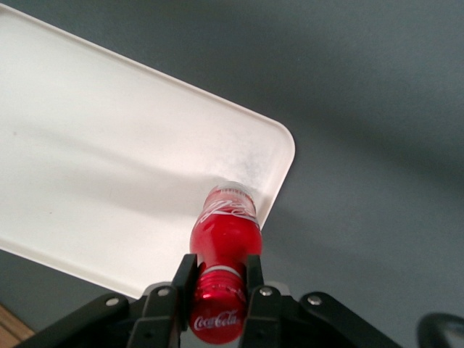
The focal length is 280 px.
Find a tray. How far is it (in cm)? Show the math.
Location: (117, 148)
Edges: (65, 271), (152, 69)
Apparent size = √((152 - 65)² + (271 - 69)²) = 220 px
Physical size ≈ 27.2 cm
Depth = focal length · physical size / apparent size = 280 · 27.2 / 220 = 34.6 cm
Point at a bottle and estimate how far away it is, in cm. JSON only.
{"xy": [226, 232], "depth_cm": 17.5}
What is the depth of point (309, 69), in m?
0.313
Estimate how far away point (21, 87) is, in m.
0.312
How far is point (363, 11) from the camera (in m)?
0.303
